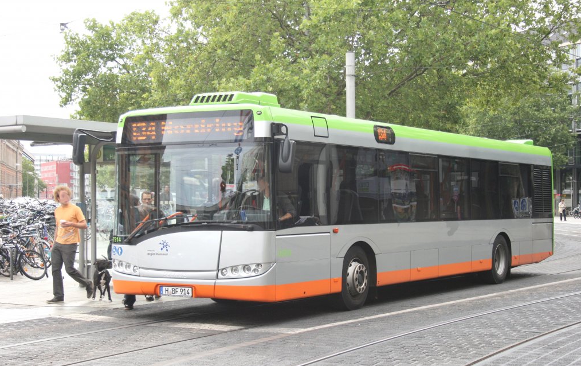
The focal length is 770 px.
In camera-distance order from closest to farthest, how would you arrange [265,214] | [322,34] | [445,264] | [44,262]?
[265,214], [445,264], [44,262], [322,34]

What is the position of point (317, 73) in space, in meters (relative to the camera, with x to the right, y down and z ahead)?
(0.73, -3.00, 21.11)

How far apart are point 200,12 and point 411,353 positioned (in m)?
20.5

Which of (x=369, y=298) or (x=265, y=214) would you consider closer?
(x=265, y=214)

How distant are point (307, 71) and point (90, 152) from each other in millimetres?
9332

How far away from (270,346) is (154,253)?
257 centimetres

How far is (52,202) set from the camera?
91.5 ft

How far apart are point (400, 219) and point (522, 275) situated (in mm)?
6762

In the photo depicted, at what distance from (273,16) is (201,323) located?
1619 cm

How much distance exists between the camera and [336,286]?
1060cm

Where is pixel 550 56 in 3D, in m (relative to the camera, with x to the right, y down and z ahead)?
(8.58, -4.16, 25.32)

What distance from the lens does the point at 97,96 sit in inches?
1709

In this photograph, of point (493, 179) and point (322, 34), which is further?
point (322, 34)

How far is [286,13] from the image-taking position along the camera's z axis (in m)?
24.2

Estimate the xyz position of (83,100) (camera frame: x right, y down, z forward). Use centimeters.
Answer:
(-1170, -466, 4357)

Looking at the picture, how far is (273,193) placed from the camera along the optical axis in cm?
944

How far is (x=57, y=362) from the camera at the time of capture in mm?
6994

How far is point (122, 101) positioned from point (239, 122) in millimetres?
35199

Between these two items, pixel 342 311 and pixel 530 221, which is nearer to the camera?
pixel 342 311

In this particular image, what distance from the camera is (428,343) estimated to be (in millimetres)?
7905

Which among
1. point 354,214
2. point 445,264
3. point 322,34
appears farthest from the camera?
point 322,34

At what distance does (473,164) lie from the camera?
1448cm

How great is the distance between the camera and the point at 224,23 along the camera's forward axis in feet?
81.8
